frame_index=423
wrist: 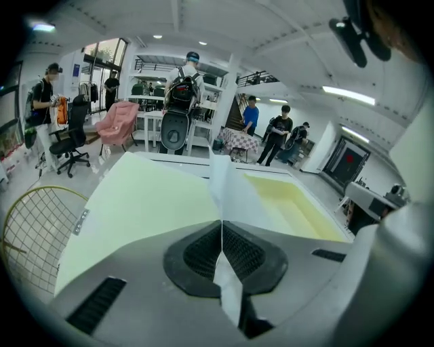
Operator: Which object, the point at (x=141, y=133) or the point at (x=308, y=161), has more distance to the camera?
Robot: The point at (x=308, y=161).
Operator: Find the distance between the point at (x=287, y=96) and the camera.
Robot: 11.7 feet.
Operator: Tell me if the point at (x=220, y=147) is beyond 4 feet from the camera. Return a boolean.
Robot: True
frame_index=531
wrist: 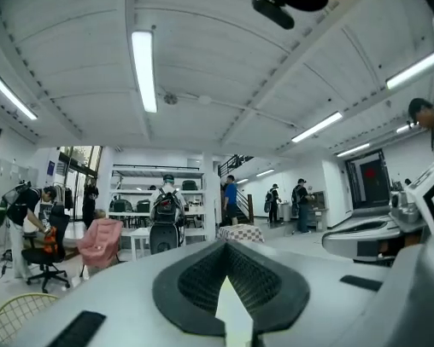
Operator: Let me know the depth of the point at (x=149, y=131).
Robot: 8.8 feet.
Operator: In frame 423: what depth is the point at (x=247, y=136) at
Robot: 6.8 feet.
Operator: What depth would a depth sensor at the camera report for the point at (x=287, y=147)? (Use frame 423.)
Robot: 11.2 feet.
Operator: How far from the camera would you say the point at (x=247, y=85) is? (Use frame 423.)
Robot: 17.5 feet.
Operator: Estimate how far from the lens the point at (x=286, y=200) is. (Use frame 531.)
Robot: 16.0 feet.
